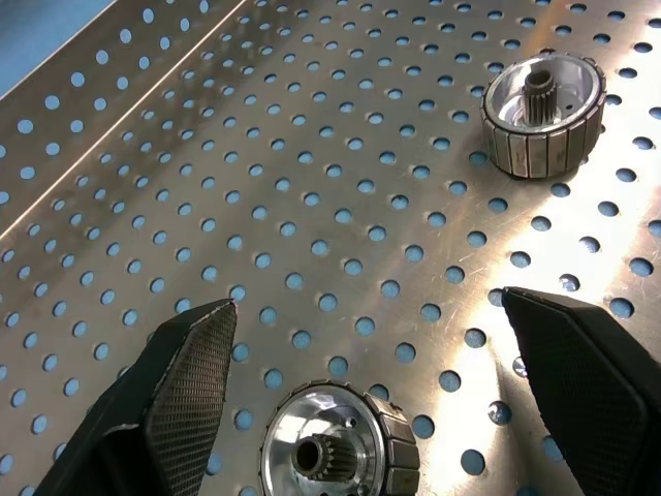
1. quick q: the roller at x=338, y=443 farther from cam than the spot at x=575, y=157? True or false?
False
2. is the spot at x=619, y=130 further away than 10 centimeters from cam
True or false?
True
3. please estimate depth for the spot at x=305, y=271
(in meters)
Around 0.143 meters
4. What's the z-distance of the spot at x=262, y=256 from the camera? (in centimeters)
Around 15.0 centimeters
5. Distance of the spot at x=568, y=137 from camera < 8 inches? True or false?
True
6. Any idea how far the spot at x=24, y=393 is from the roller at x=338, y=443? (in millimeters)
Around 122 millimeters
